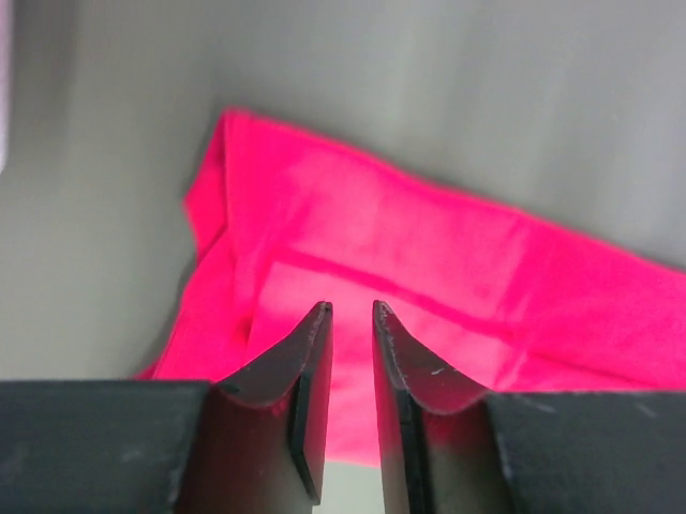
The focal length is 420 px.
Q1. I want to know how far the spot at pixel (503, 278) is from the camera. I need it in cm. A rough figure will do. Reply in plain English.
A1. 28 centimeters from the camera.

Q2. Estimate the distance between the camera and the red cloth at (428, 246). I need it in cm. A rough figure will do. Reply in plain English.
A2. Estimated at 26 centimeters.

